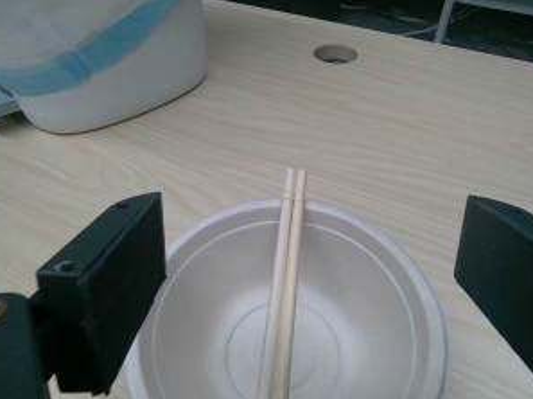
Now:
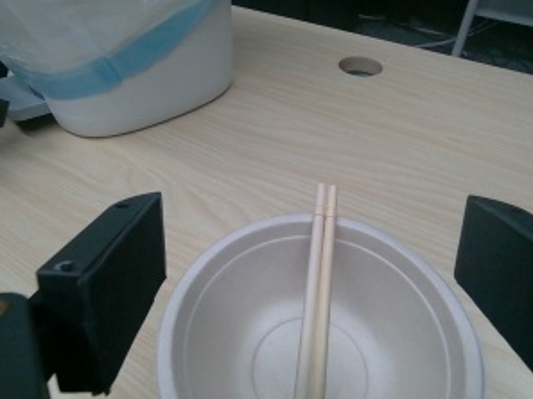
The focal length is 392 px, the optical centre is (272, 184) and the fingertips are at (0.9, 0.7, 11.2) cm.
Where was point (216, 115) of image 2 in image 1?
[190, 107]
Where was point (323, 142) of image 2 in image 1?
[297, 130]
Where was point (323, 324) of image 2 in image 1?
[289, 310]
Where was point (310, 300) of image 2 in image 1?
[277, 286]
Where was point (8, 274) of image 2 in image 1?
out of view
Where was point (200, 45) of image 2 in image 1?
[170, 37]
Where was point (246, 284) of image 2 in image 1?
[217, 271]
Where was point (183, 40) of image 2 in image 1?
[151, 31]
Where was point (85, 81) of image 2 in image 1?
[53, 76]
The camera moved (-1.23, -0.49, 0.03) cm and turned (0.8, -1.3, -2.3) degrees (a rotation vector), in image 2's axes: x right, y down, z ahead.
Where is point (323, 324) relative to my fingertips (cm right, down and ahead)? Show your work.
Match in image 1: (289, 310)
Lens distortion: small
With the camera's turn undone = (289, 310) rotated by (-0.8, 1.3, 2.3) degrees = (293, 317)
Parallax in x = 293 - 323 = -30 px
Pixels from centre = 293 - 272 = 21 px
Depth = (focal length * move right - pixels from centre * move ahead) / parallax = (392 * (-1.23) - 21 * 0.03) / (-30) = (-482.16 - 0.63) / (-30) = -482.79 / (-30) = 16.1 cm
Right of the camera = (x - centre x) * depth / focal length = (323 - 272) * 16.1 / 392 = 2.1 cm
Down from the camera = (y - centre y) * depth / focal length = (324 - 184) * 16.1 / 392 = 5.8 cm
From the fingertips = (right, down, depth) - fingertips = (2.1, 5.8, 16.1) - (0.9, 0.7, 11.2) = (1.2, 5.1, 4.9) cm
Between the fingers? no
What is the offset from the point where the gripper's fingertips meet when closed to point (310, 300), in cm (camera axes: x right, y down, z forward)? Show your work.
Match in image 1: (277, 286)
Lens distortion: small
With the camera's turn undone = (277, 286) rotated by (-0.8, 1.3, 2.3) degrees = (282, 292)
Parallax in x = 282 - 310 = -28 px
Pixels from centre = 282 - 272 = 10 px
Depth = (focal length * move right - pixels from centre * move ahead) / parallax = (392 * (-1.23) - 10 * 0.03) / (-28) = (-482.16 - 0.3) / (-28) = -482.46 / (-28) = 17.2 cm
Right of the camera = (x - centre x) * depth / focal length = (310 - 272) * 17.2 / 392 = 1.7 cm
Down from the camera = (y - centre y) * depth / focal length = (300 - 184) * 17.2 / 392 = 5.1 cm
From the fingertips = (right, down, depth) - fingertips = (1.7, 5.1, 17.2) - (0.9, 0.7, 11.2) = (0.8, 4.4, 6.0) cm
Between the fingers? no
